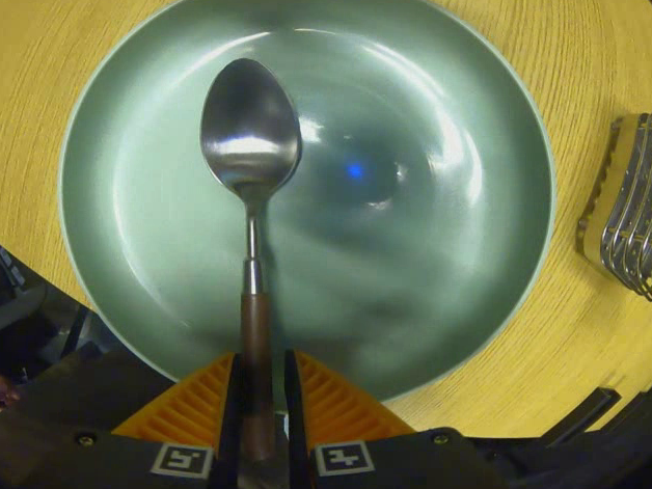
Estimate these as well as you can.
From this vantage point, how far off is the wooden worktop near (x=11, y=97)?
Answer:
0.126 metres.
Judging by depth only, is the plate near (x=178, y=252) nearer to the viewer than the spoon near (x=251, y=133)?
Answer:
No.
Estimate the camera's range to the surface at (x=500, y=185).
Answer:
0.133 metres.
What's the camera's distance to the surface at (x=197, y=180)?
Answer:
0.138 metres.
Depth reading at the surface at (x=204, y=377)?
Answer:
0.116 metres.
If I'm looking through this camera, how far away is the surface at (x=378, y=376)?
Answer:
0.152 metres.
